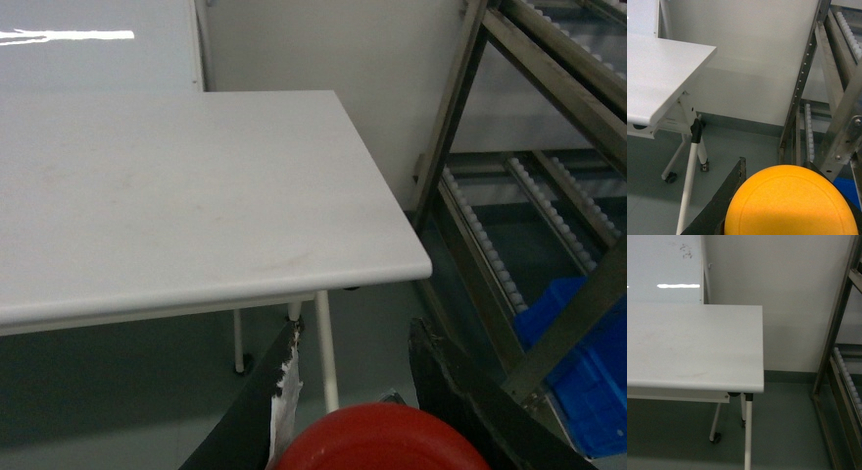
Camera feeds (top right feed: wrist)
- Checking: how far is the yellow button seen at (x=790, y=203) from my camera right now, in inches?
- 2.4 in
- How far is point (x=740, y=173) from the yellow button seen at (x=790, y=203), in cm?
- 2.5 cm
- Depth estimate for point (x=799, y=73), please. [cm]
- 95.2 cm
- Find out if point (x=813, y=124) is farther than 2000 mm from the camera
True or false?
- false
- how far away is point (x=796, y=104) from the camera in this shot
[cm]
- 104.1 cm
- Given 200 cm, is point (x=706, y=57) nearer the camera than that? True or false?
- true
